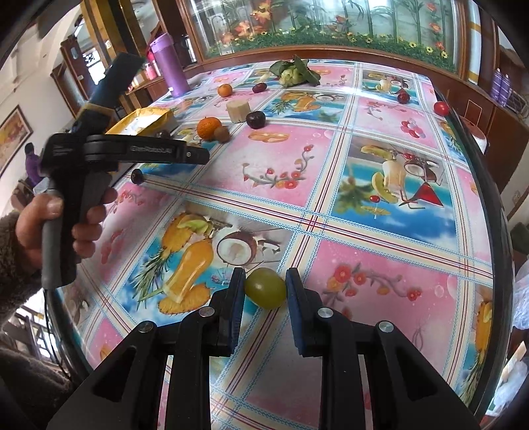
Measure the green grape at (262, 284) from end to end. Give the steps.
Actual size: about 2.8 cm
Edges: (250, 272), (282, 305)
Size in pixels = sqrt((282 - 250)^2 + (305 - 272)^2) = 46 px
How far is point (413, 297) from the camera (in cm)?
10.4
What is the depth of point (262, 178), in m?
0.197
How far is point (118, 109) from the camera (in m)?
3.113
